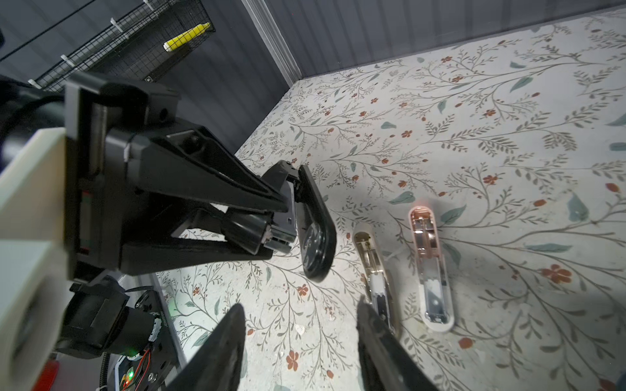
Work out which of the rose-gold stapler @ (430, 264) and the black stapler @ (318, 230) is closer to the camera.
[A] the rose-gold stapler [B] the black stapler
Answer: [B] the black stapler
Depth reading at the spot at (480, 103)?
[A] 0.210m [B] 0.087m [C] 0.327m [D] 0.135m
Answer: [C] 0.327m
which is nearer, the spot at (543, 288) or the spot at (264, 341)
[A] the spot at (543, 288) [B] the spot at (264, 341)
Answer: [A] the spot at (543, 288)
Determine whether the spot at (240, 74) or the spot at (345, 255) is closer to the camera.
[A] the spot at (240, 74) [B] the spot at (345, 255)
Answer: [B] the spot at (345, 255)
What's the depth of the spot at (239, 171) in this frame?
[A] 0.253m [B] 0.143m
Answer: [B] 0.143m
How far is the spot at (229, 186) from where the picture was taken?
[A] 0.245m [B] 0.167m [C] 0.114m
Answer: [C] 0.114m
